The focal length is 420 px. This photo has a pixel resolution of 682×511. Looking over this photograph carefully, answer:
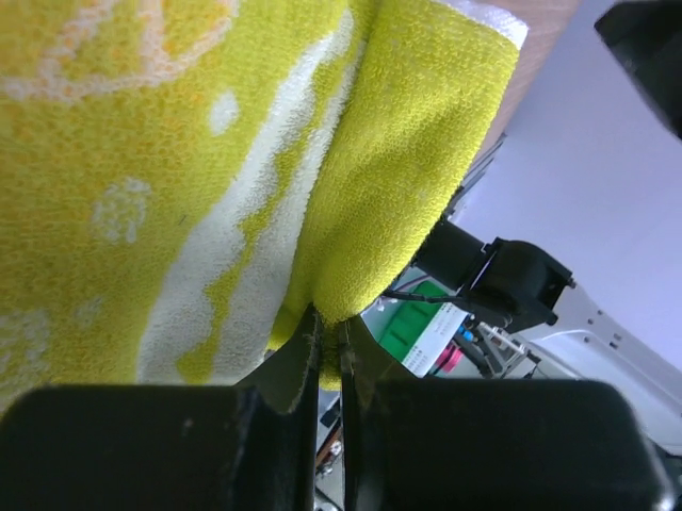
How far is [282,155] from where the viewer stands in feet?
0.361

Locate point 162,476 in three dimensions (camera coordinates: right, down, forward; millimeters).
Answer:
(-13, 15, 29)

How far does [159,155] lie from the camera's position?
0.078m

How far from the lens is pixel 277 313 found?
15.2 centimetres

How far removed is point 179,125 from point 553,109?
663 millimetres

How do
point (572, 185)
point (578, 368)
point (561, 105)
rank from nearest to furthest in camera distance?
point (578, 368) → point (561, 105) → point (572, 185)

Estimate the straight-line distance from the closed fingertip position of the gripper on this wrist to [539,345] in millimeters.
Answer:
337

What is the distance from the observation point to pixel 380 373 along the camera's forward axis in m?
0.082

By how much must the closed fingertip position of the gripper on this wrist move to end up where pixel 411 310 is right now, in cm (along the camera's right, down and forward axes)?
(12.1, 7.0, 55.4)

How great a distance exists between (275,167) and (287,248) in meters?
0.033

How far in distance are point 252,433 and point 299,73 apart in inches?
3.41

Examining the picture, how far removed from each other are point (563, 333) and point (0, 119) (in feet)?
1.423

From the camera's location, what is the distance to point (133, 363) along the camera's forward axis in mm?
108

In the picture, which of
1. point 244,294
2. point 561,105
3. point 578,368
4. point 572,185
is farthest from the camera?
point 572,185

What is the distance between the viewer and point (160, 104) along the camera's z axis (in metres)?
0.074

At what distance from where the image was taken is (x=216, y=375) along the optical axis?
142 mm

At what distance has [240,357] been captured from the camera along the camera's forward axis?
0.482ft

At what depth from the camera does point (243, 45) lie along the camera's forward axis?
0.082 m

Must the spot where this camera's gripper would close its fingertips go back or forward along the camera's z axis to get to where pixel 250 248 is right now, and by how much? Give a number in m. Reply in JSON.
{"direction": "back", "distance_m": 0.030}

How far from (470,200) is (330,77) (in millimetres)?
684

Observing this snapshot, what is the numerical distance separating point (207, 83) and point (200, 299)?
0.191 feet

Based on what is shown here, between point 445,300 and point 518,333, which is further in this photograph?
point 445,300

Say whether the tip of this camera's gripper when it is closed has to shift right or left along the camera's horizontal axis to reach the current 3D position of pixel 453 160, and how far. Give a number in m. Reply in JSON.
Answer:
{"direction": "right", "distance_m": 0.035}

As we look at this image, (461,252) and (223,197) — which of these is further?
(461,252)

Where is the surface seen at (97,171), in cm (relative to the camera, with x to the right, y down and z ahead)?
(-4.2, -1.5, 7.1)

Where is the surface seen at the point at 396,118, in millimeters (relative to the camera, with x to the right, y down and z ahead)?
(15, -39, 117)
